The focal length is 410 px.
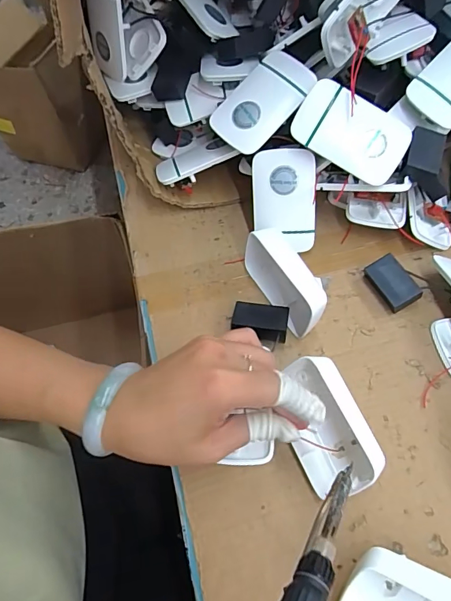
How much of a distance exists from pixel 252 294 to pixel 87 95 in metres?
1.21

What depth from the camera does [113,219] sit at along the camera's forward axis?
0.91 metres

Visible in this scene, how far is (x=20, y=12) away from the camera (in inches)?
58.50

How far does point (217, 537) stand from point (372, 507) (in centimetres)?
11.5

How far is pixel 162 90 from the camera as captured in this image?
15.98 inches

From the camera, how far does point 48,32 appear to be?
154.9 cm

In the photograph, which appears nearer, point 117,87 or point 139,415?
point 139,415

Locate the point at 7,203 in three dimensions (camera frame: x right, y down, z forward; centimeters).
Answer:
(-76.8, -34.5, 147.5)

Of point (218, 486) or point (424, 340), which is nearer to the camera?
point (218, 486)

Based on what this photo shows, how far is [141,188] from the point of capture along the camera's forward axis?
1.487ft

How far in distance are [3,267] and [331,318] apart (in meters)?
0.78

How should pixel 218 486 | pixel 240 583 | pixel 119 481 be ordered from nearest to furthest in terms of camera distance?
pixel 240 583
pixel 218 486
pixel 119 481

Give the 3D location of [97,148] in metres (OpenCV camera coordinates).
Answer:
(-0.449, -0.532, 1.452)

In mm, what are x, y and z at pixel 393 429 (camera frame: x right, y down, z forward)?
(134, 103, 328)

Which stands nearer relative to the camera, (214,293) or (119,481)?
(214,293)

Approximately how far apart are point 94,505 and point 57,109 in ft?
4.11

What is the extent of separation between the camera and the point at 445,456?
1.043 ft

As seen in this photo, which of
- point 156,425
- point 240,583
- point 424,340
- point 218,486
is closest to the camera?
point 156,425

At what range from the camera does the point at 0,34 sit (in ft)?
4.83

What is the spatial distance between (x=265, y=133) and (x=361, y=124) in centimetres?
8.3

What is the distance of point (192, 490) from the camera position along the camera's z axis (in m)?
0.31

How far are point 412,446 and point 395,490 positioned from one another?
37 millimetres

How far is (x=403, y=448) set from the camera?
32.1cm
